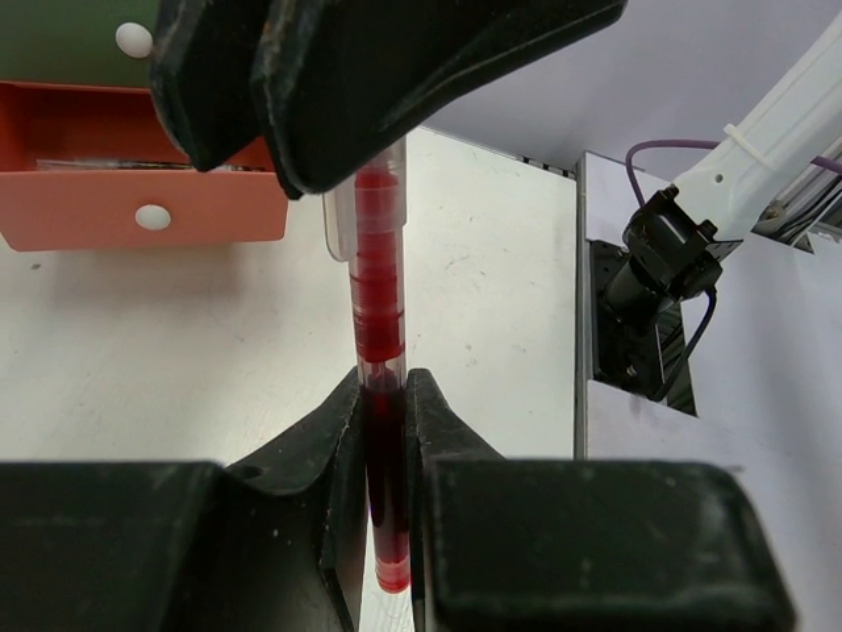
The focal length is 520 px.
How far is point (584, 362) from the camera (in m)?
0.503
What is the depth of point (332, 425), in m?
0.098
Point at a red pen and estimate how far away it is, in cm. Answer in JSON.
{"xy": [379, 331], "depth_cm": 9.8}
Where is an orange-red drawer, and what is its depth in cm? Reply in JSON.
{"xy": [80, 211], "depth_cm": 33.0}
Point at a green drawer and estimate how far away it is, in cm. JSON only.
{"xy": [66, 40], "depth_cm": 32.2}
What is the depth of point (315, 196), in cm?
55.7
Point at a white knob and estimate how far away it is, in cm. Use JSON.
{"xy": [154, 216], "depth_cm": 34.6}
